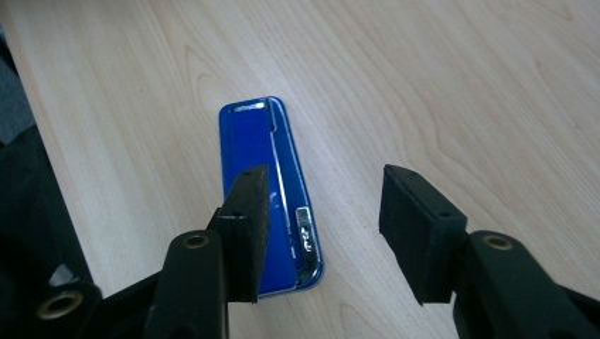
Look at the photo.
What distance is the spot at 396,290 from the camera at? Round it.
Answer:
0.19m
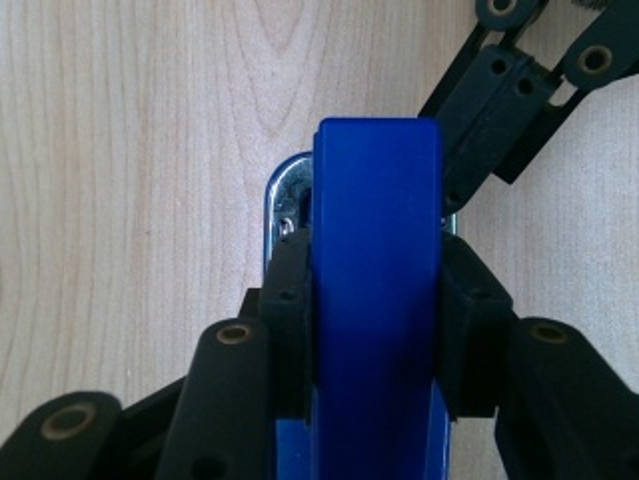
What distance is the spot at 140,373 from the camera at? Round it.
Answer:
0.14m
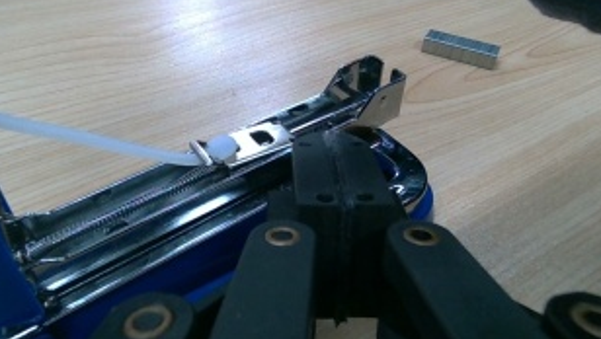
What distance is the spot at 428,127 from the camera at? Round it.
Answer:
0.17m
